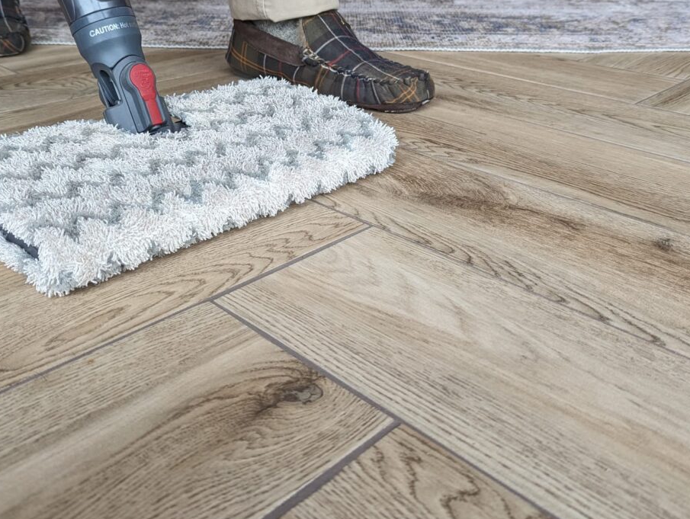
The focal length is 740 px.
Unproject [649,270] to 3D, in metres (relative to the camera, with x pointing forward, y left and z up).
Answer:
(0.50, -0.20, -0.01)

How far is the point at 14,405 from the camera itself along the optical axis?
358mm

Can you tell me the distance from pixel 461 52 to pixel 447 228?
0.55 meters

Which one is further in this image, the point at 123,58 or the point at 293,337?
the point at 123,58

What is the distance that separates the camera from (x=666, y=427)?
362 millimetres

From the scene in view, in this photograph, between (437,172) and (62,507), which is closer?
(62,507)

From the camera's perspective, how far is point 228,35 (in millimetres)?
1079

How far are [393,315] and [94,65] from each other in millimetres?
384

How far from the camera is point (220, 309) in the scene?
0.44 meters

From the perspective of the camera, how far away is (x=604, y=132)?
752 mm

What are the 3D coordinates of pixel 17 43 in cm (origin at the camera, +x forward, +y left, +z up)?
(97, 45, 29)

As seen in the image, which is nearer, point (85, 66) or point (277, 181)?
point (277, 181)

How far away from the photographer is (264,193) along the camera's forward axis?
0.55 m

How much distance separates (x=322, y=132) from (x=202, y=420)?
354mm

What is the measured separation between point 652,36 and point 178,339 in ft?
3.18

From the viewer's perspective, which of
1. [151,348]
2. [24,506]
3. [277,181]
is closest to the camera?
[24,506]

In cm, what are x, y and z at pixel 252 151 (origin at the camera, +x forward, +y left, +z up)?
(60, 8, 9)

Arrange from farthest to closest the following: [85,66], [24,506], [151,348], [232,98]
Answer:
1. [85,66]
2. [232,98]
3. [151,348]
4. [24,506]

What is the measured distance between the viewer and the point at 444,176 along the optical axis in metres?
0.64

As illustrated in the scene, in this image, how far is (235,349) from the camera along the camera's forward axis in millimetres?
404

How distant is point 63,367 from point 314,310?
144 mm

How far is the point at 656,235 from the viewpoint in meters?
0.55

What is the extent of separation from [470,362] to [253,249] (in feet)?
0.60
